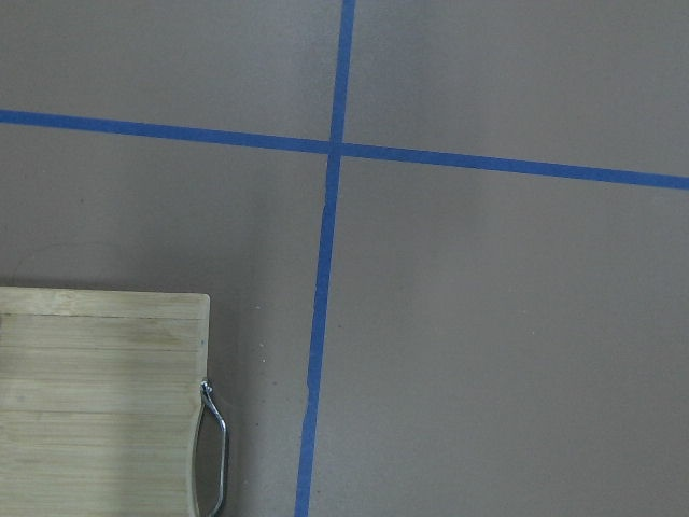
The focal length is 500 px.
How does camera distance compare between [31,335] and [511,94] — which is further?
[511,94]

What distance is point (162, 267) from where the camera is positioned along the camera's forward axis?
38.1 centimetres

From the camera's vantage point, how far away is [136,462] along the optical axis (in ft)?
1.18

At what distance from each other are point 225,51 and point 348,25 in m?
0.10

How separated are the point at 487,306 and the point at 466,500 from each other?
15.2cm

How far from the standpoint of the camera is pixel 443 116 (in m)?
0.40

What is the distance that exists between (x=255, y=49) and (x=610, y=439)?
1.389ft

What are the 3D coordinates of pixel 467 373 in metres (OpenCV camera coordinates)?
(0.097, 0.092, 0.393)

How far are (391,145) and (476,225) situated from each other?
0.09m

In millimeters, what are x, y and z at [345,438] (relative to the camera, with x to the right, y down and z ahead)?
(0, 141, 384)

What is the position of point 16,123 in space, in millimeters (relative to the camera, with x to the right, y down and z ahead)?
(-251, -102, 379)

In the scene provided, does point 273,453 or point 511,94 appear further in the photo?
point 511,94

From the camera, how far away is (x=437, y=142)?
402 mm

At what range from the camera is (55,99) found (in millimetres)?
383

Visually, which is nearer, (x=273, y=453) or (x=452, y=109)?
(x=273, y=453)

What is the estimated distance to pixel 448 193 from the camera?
400mm

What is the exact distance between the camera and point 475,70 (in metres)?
0.41

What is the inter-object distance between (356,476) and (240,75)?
32.7 cm

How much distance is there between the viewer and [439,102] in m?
0.40

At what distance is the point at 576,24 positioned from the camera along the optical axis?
41.5 centimetres

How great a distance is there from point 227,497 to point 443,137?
12.85 inches
